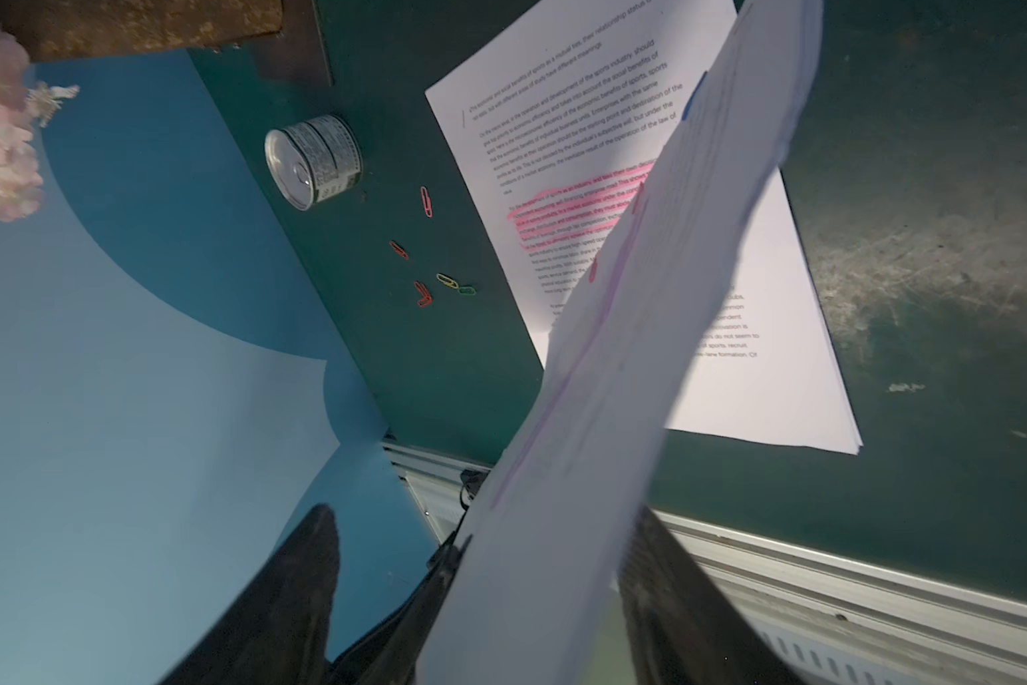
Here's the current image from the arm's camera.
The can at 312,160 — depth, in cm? 41.9 centimeters
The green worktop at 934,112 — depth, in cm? 18.6 centimeters
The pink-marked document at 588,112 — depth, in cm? 28.2 centimeters
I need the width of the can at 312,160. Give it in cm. 9.4 centimeters
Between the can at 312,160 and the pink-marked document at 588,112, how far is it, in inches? 10.3 inches
